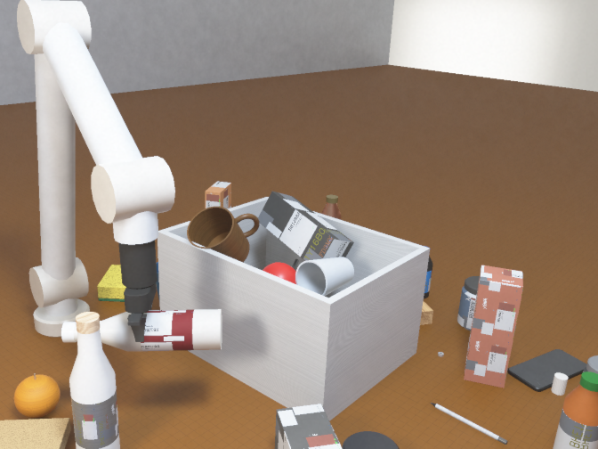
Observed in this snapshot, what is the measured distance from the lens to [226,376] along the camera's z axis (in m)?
1.106

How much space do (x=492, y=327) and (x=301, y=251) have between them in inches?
14.45

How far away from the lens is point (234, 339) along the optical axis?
1.078 meters

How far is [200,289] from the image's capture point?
1.104 m

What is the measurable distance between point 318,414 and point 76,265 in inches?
22.92

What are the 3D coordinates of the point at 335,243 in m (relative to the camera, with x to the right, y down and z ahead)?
(0.068, 0.035, 1.147)

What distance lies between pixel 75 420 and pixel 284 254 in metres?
0.607

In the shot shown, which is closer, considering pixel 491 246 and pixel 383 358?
pixel 383 358

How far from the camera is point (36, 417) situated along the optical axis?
964 mm

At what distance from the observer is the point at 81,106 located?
0.880m

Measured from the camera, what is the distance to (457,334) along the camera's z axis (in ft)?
4.205

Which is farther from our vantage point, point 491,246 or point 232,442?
point 491,246

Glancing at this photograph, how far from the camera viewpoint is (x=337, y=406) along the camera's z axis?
101.4 centimetres

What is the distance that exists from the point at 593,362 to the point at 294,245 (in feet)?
1.778

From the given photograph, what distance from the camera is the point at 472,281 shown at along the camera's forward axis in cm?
129.4

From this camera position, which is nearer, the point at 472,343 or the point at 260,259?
the point at 472,343

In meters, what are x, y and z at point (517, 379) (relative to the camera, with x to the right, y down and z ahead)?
(0.398, 0.281, 1.137)
